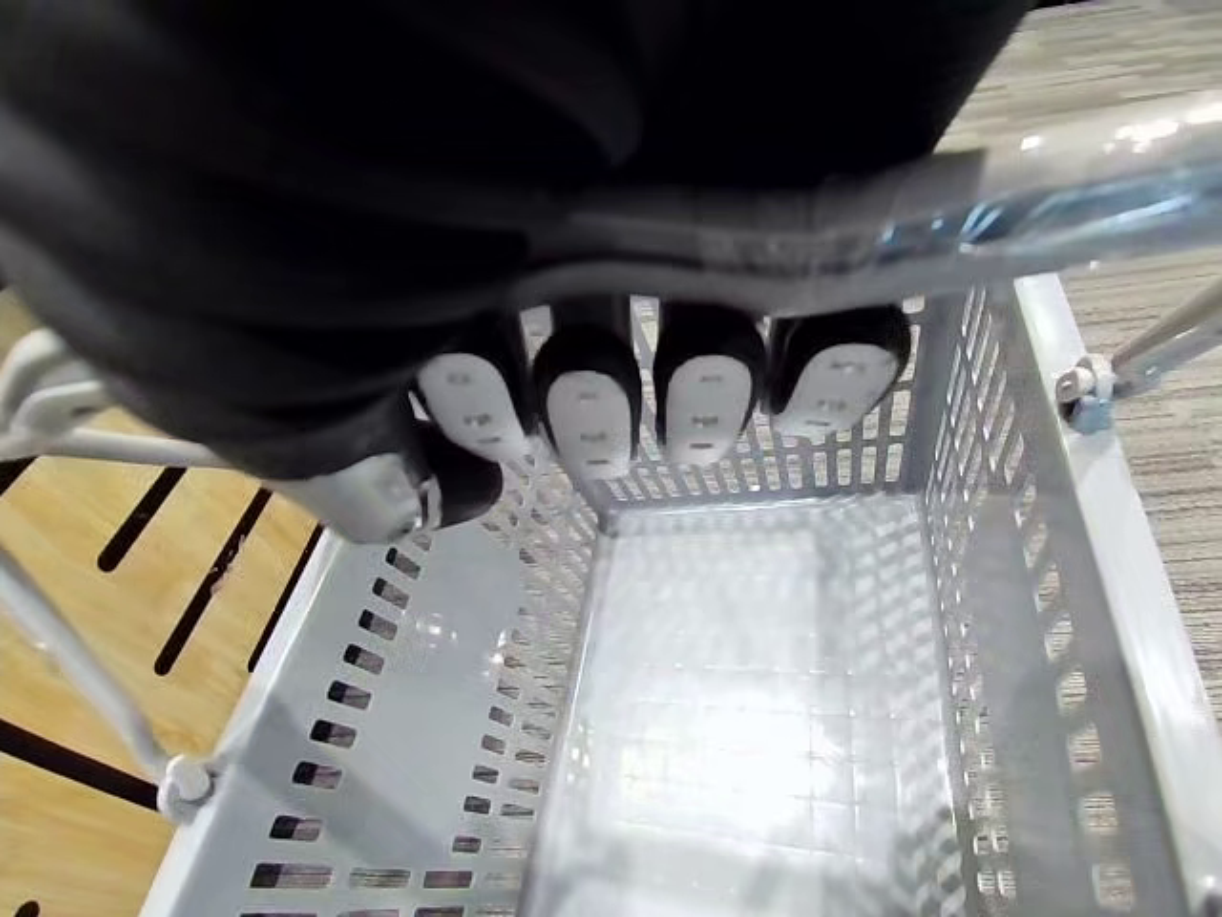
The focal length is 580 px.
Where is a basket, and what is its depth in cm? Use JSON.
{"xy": [860, 673], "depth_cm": 31.0}
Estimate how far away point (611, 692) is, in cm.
34.8
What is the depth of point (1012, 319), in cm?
16.5
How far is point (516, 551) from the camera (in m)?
0.318
